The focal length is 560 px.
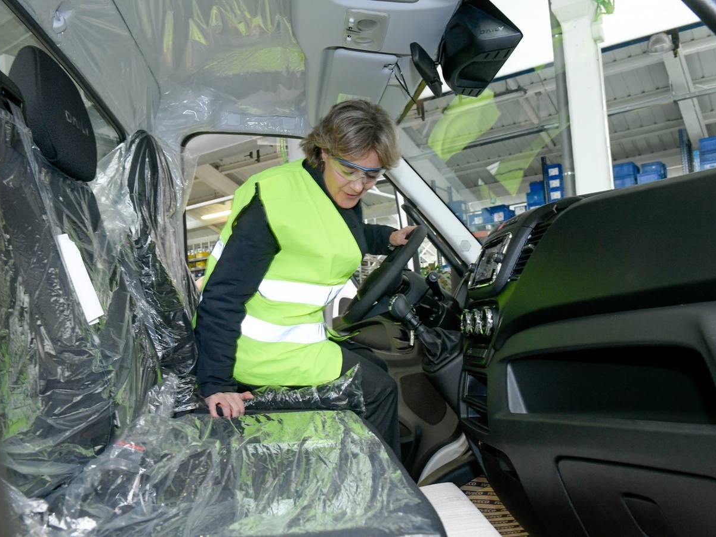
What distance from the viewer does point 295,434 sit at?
41.4 inches

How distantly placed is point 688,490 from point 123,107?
1.70 metres

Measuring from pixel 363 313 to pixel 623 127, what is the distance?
5080mm

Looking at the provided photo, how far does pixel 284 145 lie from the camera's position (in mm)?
2497

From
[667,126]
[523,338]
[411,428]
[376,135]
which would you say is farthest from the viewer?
[667,126]

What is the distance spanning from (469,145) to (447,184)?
0.31 m

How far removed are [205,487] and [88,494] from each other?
17cm

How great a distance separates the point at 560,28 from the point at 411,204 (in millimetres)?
715

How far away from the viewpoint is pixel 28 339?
0.86 metres

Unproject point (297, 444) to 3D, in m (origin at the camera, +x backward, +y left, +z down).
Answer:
(-1.01, 0.11, 0.32)

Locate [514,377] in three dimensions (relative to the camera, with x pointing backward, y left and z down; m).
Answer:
(-1.10, -0.31, 0.21)

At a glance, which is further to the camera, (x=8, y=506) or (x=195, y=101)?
(x=195, y=101)

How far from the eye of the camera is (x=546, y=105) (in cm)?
177

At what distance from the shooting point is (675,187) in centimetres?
83

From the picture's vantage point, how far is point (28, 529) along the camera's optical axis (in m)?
0.72

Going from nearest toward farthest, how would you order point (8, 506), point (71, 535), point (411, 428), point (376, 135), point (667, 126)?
1. point (8, 506)
2. point (71, 535)
3. point (376, 135)
4. point (411, 428)
5. point (667, 126)

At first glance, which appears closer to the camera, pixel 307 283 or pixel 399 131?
pixel 307 283

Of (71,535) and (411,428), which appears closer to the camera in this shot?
(71,535)

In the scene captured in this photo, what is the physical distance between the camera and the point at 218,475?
889mm

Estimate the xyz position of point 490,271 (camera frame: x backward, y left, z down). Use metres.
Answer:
(-1.26, -0.30, 0.01)

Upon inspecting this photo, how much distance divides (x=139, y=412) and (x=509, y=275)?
2.73 ft

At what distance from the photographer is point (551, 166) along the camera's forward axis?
174 cm

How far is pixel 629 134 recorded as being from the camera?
5.75 m
